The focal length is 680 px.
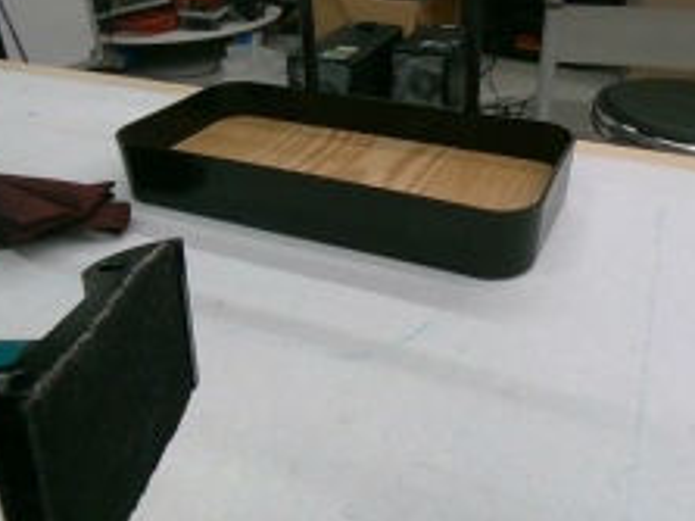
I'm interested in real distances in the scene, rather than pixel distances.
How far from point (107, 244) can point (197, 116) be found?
10.4cm

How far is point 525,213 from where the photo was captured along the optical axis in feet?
0.795

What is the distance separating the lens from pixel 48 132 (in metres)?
0.408

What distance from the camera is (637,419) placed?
0.193m

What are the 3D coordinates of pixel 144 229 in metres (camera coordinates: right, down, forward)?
(-0.088, -0.014, 0.302)

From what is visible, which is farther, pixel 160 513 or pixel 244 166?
pixel 244 166

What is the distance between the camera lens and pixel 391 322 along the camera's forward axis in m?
0.237

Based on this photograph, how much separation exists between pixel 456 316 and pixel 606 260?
73 mm

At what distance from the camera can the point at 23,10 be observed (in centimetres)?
218.1

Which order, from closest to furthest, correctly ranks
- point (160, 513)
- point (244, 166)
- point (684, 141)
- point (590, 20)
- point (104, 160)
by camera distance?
point (160, 513), point (244, 166), point (104, 160), point (684, 141), point (590, 20)

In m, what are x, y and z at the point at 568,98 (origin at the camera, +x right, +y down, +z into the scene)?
(0.792, -0.579, 2.366)

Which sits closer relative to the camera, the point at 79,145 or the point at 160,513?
the point at 160,513

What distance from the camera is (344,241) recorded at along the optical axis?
27.9 centimetres

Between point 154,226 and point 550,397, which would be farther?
point 154,226

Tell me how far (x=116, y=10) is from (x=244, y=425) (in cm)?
270.5

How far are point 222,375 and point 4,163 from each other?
0.224m

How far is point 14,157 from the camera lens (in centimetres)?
37.6

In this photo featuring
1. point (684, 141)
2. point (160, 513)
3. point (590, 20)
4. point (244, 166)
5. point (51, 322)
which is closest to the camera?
point (160, 513)

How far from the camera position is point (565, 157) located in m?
0.275

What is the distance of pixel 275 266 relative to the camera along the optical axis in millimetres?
272

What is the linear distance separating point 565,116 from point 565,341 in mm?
2142

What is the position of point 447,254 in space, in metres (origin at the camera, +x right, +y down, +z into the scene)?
(0.039, -0.002, 0.259)

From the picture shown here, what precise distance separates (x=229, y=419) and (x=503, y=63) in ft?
8.906
